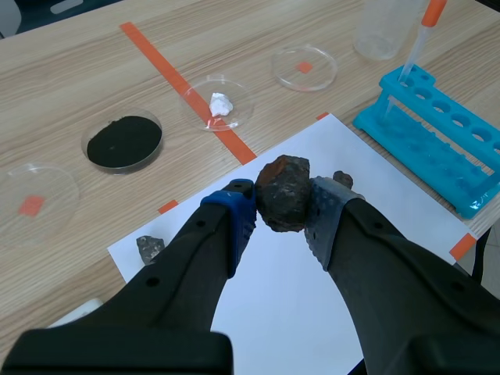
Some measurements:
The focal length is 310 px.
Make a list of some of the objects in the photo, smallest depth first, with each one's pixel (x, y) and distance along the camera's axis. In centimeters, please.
1. white plastic object: [89, 306]; 24.6 cm
2. plastic pipette: [428, 23]; 25.0 cm
3. white paper sheet: [280, 312]; 26.1 cm
4. small gray rock: [148, 246]; 26.8 cm
5. clear petri dish: [37, 200]; 30.8 cm
6. blue test tube rack: [465, 185]; 31.3 cm
7. black powder: [127, 141]; 34.6 cm
8. clear petri dish: [127, 141]; 34.6 cm
9. white powder chunk: [219, 105]; 36.6 cm
10. clear petri dish: [194, 103]; 38.4 cm
11. clear plastic cup: [383, 26]; 40.4 cm
12. clear petri dish: [307, 68]; 42.5 cm

